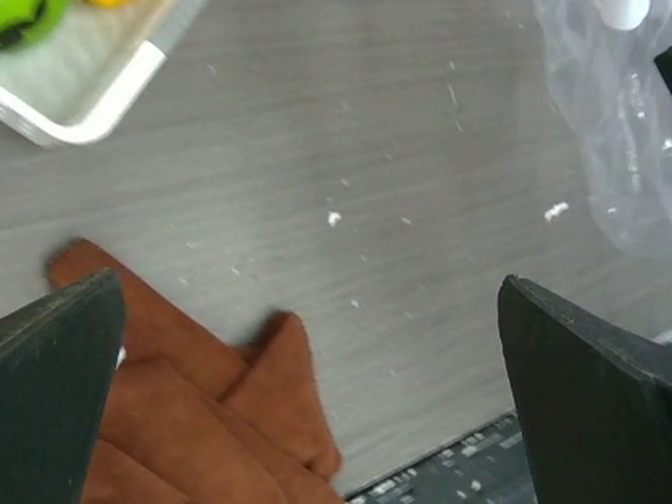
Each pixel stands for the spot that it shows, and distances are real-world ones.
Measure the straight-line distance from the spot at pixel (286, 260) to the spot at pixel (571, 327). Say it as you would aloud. Thirty-three centimetres
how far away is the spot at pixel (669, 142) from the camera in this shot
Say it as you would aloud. Thirty-six centimetres
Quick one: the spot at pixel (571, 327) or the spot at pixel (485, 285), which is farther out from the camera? The spot at pixel (485, 285)
